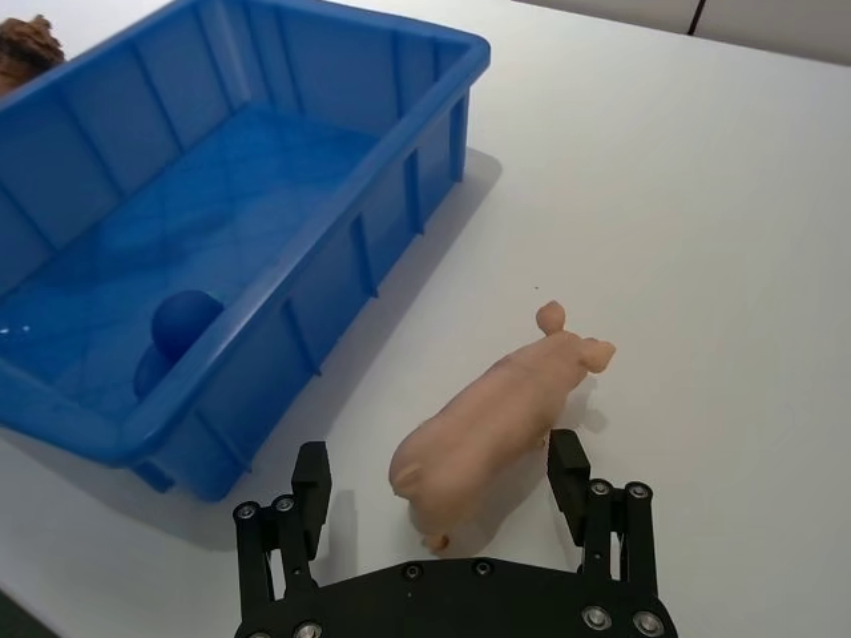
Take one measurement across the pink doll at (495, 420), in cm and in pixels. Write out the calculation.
Real size ≈ 2.8 cm
Opposite edges: (464, 389), (528, 453)
Size in pixels = √((528 - 464)² + (453 - 389)²) = 91 px
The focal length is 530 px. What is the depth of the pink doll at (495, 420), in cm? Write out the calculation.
Depth = focal length · real size / size in pixels = 530 · 2.8 / 91 = 16.3 cm
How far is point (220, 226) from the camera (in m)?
0.279
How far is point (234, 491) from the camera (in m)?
0.196
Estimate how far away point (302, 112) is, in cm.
33.2
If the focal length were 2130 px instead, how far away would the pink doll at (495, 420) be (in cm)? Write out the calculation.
Depth = focal length · real size / size in pixels = 2130 · 2.8 / 91 = 65.5 cm
